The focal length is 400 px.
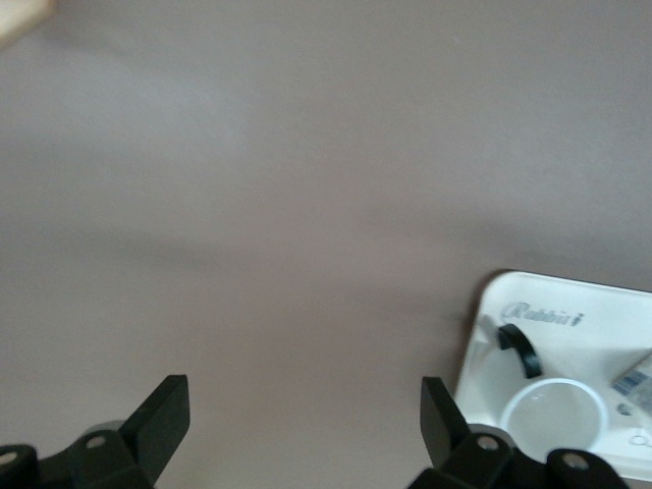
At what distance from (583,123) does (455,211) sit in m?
0.147

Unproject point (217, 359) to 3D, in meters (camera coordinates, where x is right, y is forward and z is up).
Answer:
(-0.125, 0.440, -0.123)

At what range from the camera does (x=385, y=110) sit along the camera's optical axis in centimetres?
38.2

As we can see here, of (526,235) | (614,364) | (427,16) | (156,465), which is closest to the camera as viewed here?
(156,465)

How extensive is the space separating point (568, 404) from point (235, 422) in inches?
14.15

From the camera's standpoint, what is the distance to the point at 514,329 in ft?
1.243

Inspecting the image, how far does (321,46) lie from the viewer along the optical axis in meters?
0.371

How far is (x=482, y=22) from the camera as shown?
0.364 m

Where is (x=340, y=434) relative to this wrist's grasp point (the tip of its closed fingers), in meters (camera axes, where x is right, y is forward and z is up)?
(0.024, 0.294, -0.154)

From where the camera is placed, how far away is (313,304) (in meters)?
0.425

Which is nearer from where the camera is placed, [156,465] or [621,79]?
[156,465]

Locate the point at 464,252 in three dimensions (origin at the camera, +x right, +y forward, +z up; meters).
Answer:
(0.140, 0.411, -0.003)

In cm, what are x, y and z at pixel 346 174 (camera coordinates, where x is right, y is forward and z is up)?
(1.8, 39.6, 7.4)

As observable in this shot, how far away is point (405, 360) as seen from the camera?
438 millimetres

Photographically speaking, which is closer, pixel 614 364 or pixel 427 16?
pixel 427 16

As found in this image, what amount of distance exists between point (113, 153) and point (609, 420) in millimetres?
614

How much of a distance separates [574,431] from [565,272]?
157 millimetres

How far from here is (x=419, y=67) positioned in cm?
37.3

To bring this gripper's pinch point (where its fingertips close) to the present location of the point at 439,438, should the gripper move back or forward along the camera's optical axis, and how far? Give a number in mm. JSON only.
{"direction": "back", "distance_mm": 41}

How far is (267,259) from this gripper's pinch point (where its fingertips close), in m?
0.262

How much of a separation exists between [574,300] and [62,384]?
0.578 m

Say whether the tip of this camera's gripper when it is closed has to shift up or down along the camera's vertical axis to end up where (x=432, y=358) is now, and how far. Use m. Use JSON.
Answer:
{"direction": "down", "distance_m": 0.059}

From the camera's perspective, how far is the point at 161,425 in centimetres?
12.7

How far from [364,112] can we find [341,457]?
1.278 ft

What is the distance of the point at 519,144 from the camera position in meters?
0.387

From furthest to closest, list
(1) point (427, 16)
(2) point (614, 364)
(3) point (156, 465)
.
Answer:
(2) point (614, 364) > (1) point (427, 16) > (3) point (156, 465)

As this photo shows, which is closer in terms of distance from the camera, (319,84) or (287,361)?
(319,84)
